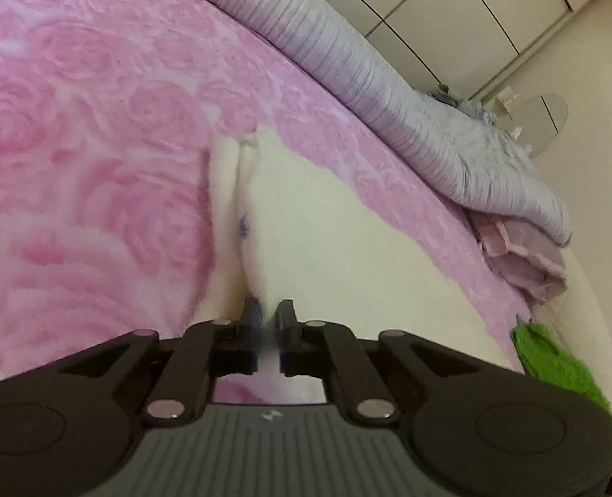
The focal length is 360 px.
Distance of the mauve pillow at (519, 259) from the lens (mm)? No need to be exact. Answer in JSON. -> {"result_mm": 997}
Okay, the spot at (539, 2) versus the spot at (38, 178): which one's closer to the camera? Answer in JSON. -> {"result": "spot at (38, 178)"}
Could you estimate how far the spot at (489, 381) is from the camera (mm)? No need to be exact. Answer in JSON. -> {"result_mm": 71}
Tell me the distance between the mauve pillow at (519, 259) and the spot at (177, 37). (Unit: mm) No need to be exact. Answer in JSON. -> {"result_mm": 1077}
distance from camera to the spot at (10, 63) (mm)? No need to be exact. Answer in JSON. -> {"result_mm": 166}
